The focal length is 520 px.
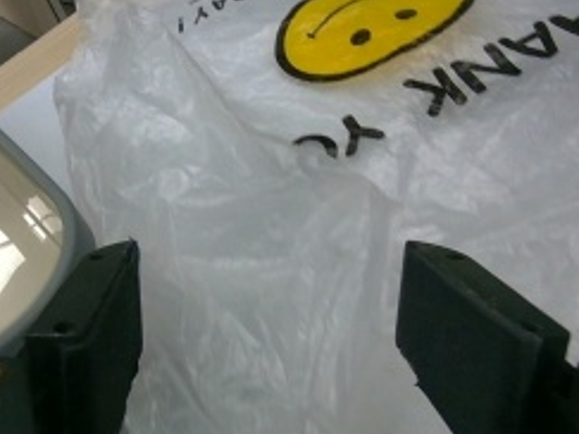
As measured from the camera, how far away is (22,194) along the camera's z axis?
25.2cm

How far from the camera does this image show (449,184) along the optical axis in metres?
0.249

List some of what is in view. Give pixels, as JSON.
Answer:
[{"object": "thin film", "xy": [260, 253]}]

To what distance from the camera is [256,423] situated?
0.197 m

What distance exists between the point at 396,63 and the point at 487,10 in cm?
6.5

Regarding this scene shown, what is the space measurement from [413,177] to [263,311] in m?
0.096

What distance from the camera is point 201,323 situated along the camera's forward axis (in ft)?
0.738

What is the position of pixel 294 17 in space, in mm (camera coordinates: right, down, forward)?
(2, -125, 334)

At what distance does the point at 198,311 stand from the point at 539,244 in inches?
5.79

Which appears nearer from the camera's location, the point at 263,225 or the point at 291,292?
the point at 291,292

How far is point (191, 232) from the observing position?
0.255 meters

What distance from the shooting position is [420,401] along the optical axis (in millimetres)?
195

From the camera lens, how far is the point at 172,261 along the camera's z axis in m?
0.246

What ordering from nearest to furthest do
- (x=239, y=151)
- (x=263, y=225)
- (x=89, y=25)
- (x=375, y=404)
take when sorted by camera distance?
(x=375, y=404), (x=263, y=225), (x=239, y=151), (x=89, y=25)

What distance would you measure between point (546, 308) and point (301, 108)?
0.157m

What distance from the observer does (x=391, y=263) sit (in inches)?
9.05

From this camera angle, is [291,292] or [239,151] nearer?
[291,292]

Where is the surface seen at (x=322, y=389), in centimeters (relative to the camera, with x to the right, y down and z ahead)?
(1.3, 6.8, 20.2)
